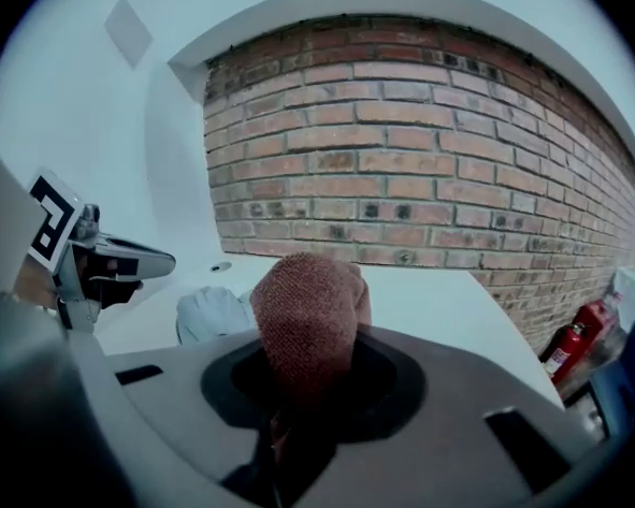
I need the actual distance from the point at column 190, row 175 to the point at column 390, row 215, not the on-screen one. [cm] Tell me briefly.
Roughly 60.3 cm in a straight line.
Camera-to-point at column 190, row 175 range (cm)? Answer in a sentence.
Its depth is about 40.4 cm.
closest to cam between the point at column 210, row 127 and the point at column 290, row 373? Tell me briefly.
Should be the point at column 290, row 373.
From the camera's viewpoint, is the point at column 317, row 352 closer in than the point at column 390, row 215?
Yep
